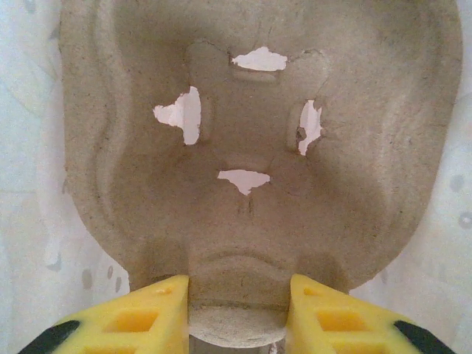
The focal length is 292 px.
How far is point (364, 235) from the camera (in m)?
0.090
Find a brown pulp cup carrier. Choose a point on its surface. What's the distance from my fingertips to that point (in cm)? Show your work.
Where the fingertips would meet: at (237, 289), depth: about 9.3 cm
Brown pulp cup carrier: at (251, 141), depth: about 11.3 cm
Ahead = object depth - fingertip depth = 11.3 - 9.3 = 2.0 cm
Right of the fingertips: about 0.5 cm
Down from the fingertips: about -5.0 cm
Total distance = sqrt(ahead^2 + right^2 + down^2) = sqrt(2.0^2 + 0.5^2 + (-5.0)^2) = 5.4 cm
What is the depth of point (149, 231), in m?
0.093
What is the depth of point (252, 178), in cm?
11.6
